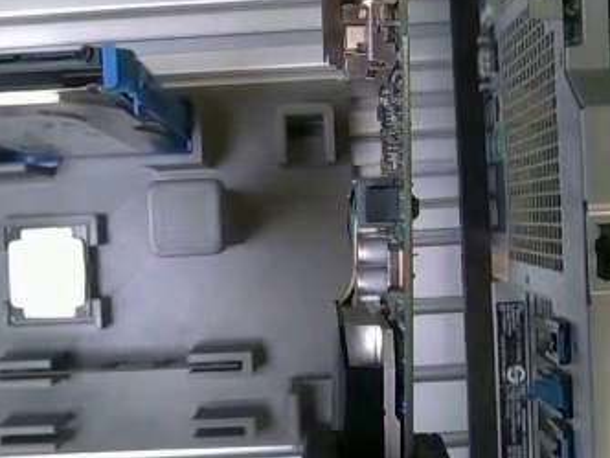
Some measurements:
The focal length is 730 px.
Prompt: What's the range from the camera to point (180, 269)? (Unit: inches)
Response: 16.4in

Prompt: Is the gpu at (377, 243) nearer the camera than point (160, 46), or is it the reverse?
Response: The gpu at (377, 243)

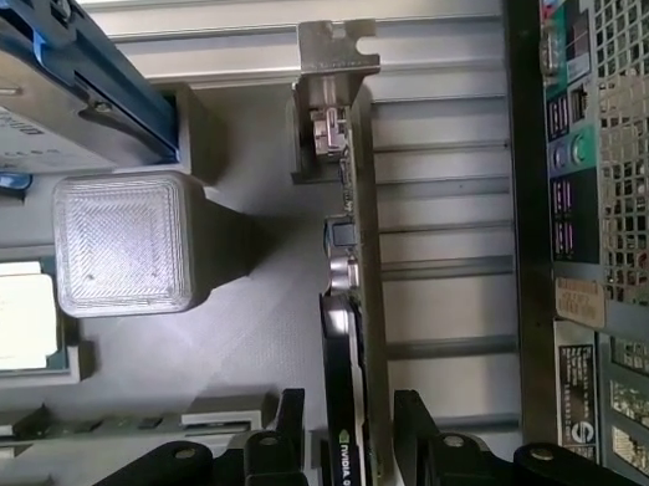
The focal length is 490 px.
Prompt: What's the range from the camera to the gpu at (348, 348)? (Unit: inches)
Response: 6.4in

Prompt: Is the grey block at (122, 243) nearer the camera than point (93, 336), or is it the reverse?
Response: The grey block at (122, 243)

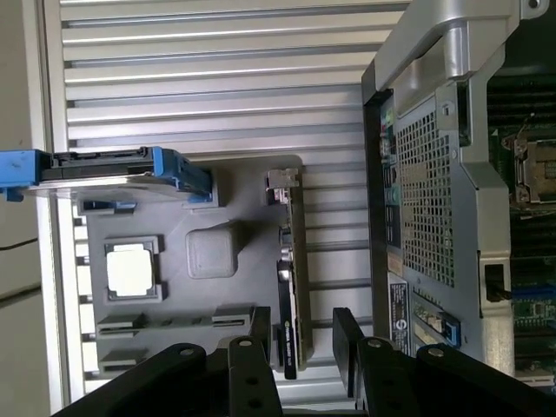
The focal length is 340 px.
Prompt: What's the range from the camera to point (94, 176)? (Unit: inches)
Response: 7.6in

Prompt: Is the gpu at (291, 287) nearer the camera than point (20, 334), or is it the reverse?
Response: The gpu at (291, 287)

